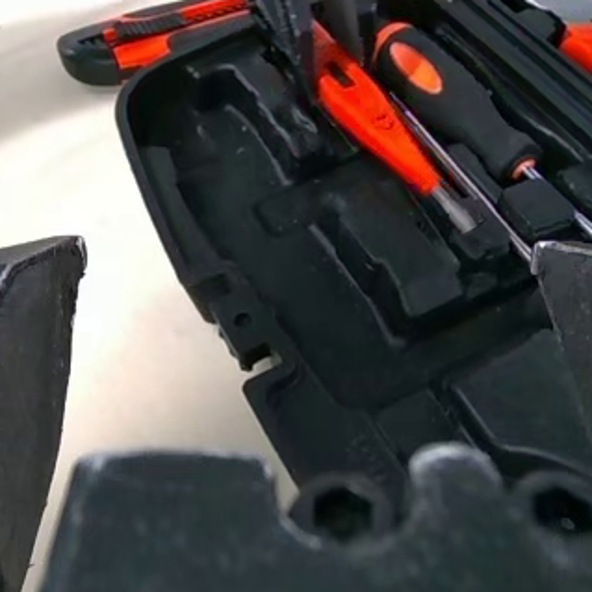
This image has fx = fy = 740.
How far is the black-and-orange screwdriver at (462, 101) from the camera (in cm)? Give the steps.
Real size ≈ 2.4 cm
Edge pixels: (435, 129), (480, 84)
Size in pixels = √((480 - 435)² + (129 - 84)²) = 64 px
Distance = focal length · real size / size in pixels = 740 · 2.4 / 64 = 27.8 cm
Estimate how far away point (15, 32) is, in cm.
34.1
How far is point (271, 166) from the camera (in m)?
0.265
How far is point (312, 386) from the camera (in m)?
0.196
